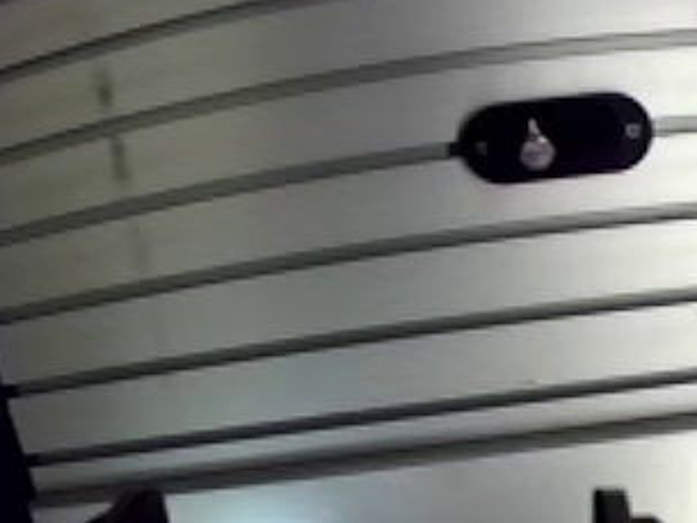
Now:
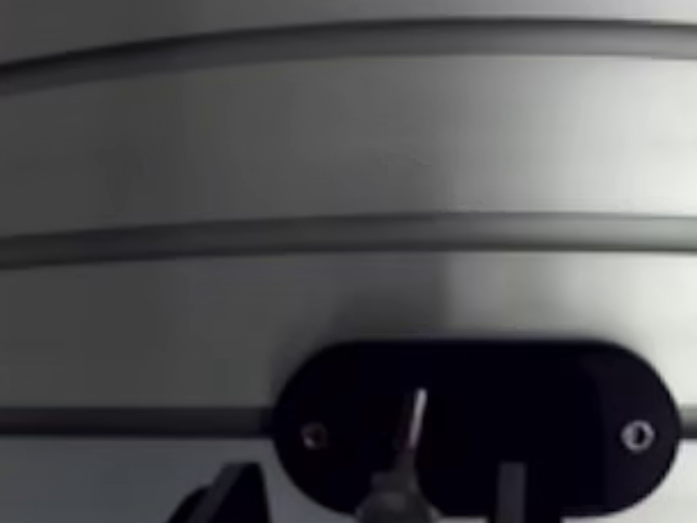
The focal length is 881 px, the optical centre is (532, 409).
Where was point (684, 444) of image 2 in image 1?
[656, 137]
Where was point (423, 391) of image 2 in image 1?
[533, 119]
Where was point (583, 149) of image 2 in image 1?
[590, 7]
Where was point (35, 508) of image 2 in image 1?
[322, 217]
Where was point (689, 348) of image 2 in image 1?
[652, 91]
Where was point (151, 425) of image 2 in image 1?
[390, 162]
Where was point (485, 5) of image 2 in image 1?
out of view
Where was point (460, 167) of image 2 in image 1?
[536, 20]
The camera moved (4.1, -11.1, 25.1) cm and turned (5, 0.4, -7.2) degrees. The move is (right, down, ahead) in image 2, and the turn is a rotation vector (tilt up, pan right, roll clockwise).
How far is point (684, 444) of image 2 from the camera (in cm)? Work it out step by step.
Same point in image 1: (656, 137)
Lens distortion: too large to triangulate
Estimated depth ≈ 23.3 cm
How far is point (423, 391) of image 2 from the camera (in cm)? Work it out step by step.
Same point in image 1: (533, 119)
Lens distortion: too large to triangulate
Estimated depth ≈ 21.4 cm
